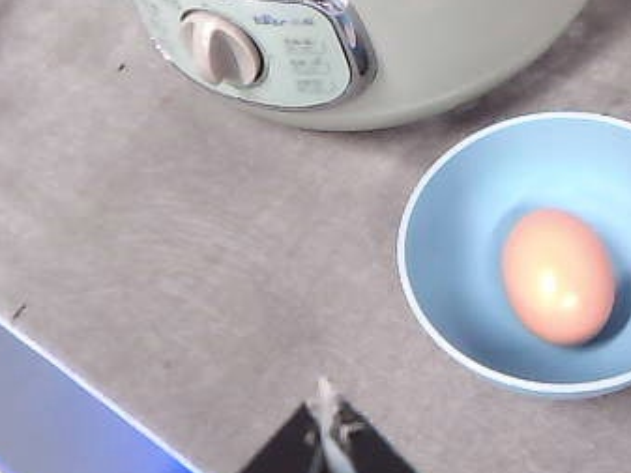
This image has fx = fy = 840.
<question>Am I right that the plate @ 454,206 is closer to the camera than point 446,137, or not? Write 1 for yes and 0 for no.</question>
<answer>1</answer>
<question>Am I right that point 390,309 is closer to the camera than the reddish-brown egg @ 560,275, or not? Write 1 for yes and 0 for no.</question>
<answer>0</answer>
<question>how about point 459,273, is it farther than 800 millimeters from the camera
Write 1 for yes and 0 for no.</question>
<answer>0</answer>
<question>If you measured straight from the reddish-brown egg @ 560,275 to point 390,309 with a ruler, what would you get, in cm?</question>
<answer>~8.4 centimeters.</answer>
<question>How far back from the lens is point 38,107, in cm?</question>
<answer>~49.9 centimeters.</answer>
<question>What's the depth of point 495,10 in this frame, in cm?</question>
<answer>~35.7 centimeters.</answer>
